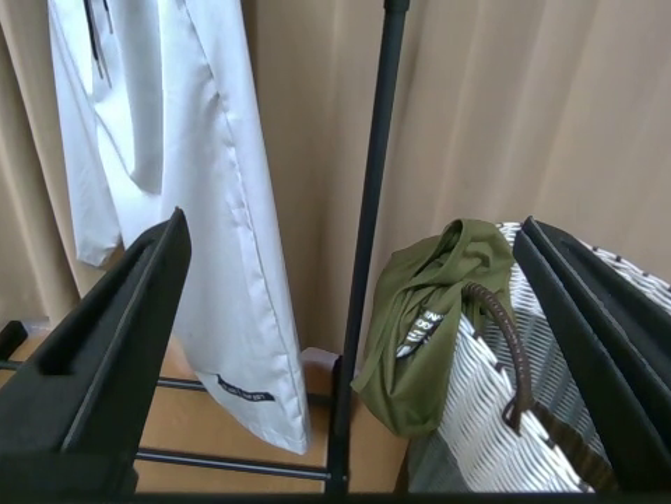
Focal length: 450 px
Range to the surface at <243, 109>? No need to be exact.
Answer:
Around 40 centimetres
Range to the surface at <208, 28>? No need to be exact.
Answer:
Around 36 centimetres
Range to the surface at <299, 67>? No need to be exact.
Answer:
Around 69 centimetres
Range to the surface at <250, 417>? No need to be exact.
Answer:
Around 61 centimetres
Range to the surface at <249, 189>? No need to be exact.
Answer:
Around 44 centimetres
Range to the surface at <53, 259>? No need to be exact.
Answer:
Around 85 centimetres
